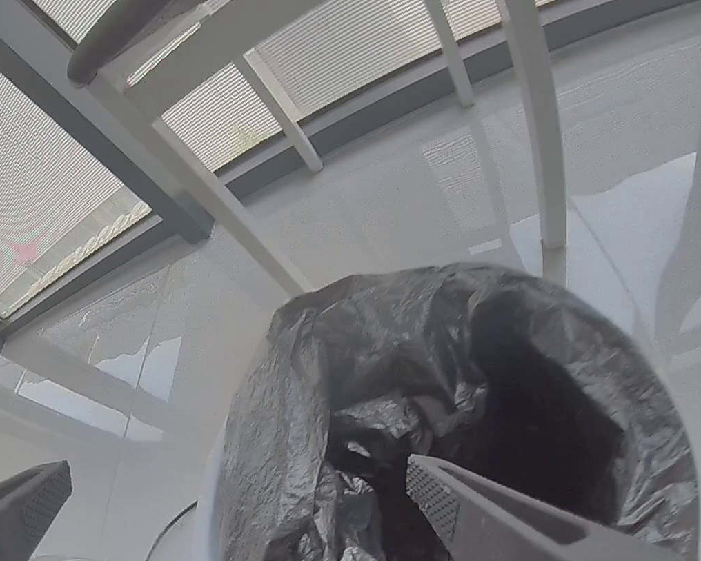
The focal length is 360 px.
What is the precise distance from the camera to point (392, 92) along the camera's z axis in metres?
0.67

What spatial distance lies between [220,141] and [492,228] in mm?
618

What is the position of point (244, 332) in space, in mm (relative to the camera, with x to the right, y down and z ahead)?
(-169, 86, 563)

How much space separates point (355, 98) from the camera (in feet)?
2.33

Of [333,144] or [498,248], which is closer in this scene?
[498,248]

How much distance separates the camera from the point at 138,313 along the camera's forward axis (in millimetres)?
738

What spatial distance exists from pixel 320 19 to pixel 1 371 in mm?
1678

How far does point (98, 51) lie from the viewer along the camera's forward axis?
0.20 metres

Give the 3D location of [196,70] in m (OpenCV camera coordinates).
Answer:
(-0.115, -0.176, 0.251)

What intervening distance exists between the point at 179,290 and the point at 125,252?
32.9 cm

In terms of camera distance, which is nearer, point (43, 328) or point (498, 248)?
point (498, 248)

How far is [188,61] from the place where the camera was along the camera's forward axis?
9.56 inches

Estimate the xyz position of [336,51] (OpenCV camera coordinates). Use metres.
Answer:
(-0.004, -0.455, 0.660)

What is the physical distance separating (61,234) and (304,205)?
31.79 inches

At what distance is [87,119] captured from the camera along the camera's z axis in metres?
0.51

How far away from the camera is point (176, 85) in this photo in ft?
0.84

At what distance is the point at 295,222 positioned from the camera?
2.194 ft

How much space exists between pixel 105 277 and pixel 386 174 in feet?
2.88

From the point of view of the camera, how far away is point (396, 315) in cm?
17.5

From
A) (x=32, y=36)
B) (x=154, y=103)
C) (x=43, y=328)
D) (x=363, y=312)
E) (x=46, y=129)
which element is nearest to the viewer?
(x=363, y=312)

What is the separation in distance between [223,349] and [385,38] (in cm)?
66.6

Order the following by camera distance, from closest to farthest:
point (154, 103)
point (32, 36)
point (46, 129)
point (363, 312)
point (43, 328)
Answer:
point (363, 312), point (154, 103), point (32, 36), point (46, 129), point (43, 328)
